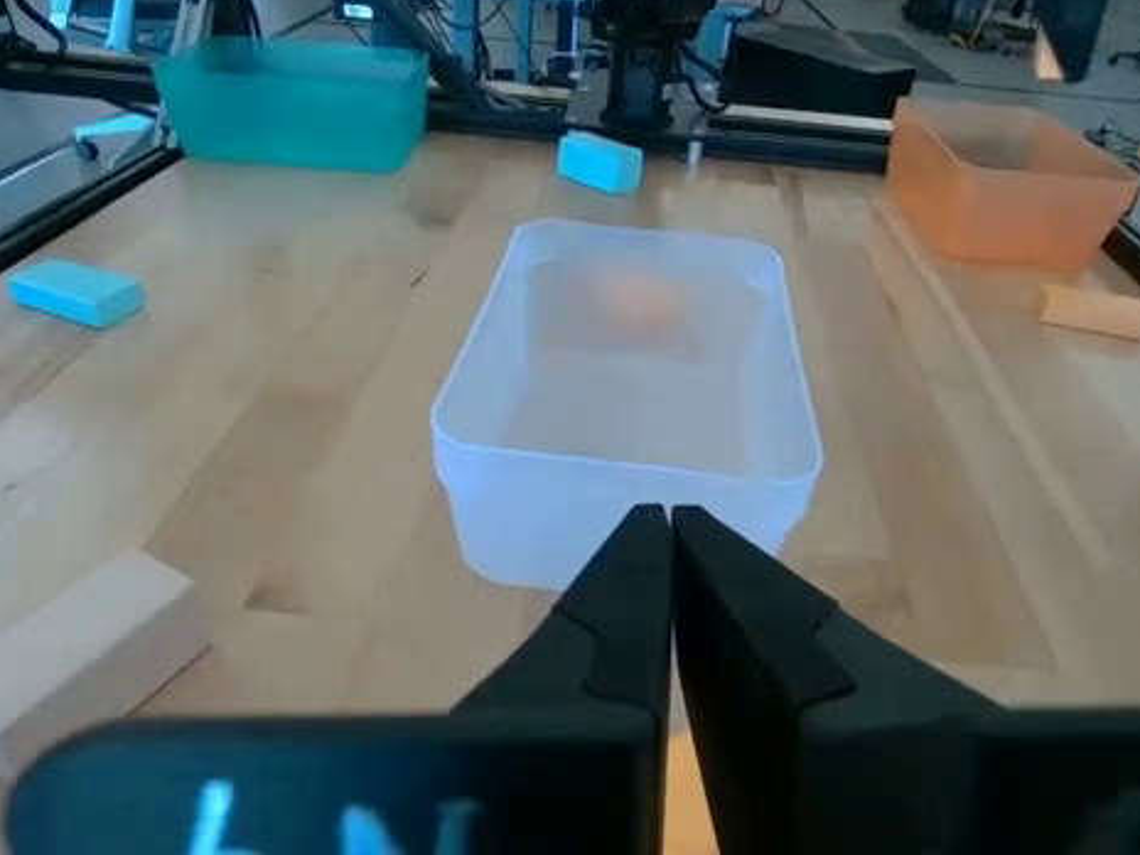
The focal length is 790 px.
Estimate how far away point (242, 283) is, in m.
0.456
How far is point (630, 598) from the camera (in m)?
0.076
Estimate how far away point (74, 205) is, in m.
0.521
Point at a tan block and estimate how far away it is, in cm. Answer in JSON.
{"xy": [74, 667], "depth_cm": 22.0}
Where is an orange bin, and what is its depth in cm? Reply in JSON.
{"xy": [1013, 195], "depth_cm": 53.9}
